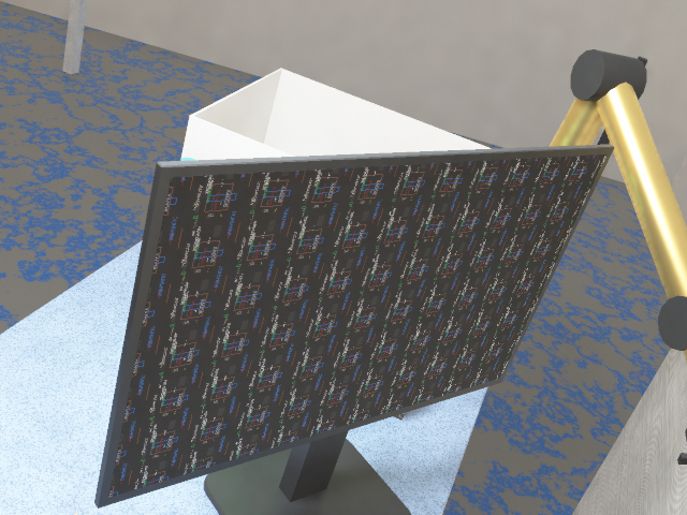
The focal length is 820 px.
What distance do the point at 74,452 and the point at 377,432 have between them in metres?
0.402

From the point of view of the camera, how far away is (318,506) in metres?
0.966

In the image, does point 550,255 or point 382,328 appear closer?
point 382,328

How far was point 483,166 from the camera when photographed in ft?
2.627

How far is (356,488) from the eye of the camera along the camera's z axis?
3.311ft

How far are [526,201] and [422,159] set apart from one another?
7.56 inches

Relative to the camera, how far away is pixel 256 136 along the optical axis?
1.676 meters

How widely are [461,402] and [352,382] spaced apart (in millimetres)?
408

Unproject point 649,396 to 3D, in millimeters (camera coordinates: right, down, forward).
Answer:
(642, 291, 1722)

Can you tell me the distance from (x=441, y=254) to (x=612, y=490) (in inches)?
42.25

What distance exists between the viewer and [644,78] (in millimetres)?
1001

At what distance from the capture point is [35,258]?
255.2cm

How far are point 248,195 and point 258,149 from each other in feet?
2.251

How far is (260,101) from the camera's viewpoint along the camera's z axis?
5.293 feet

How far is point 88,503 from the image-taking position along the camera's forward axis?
0.889m

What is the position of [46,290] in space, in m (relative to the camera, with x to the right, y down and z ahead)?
(-0.888, 0.098, 2.428)

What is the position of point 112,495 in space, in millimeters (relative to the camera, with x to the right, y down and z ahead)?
(-211, 217, 740)

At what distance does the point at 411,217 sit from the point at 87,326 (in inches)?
22.77

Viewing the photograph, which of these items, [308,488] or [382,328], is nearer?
[382,328]

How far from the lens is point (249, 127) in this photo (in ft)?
5.294
